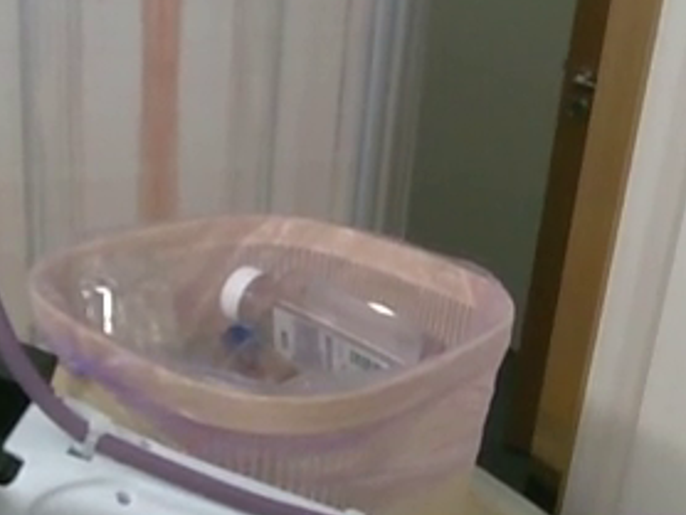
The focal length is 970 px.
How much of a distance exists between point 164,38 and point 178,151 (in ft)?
0.336

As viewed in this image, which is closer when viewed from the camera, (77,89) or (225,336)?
(225,336)

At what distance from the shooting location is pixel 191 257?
0.673m

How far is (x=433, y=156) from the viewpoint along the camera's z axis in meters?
2.972

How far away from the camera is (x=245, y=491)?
1.093 feet

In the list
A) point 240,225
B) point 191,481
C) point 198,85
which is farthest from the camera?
point 198,85

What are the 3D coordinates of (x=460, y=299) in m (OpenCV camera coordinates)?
(0.078, 0.028, 0.643)

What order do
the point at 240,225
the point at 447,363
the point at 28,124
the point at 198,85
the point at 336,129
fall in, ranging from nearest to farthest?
the point at 447,363
the point at 240,225
the point at 28,124
the point at 198,85
the point at 336,129

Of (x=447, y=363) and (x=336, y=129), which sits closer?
(x=447, y=363)

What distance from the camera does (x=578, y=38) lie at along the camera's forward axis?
2.268 meters

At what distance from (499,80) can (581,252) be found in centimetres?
183.1

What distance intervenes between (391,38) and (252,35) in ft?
0.471

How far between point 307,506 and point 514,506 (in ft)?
2.051

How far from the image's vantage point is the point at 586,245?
3.041 ft

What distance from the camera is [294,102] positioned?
953 mm

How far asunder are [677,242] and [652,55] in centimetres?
16.2

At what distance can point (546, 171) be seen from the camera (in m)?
2.581

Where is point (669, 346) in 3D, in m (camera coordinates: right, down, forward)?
(0.293, 0.080, 0.860)

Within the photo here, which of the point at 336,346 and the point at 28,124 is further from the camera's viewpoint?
the point at 28,124

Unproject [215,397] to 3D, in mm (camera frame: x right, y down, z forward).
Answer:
(-59, 65, 449)

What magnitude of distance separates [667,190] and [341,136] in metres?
0.329

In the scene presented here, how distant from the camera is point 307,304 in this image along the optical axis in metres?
0.728

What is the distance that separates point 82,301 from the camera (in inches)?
22.10
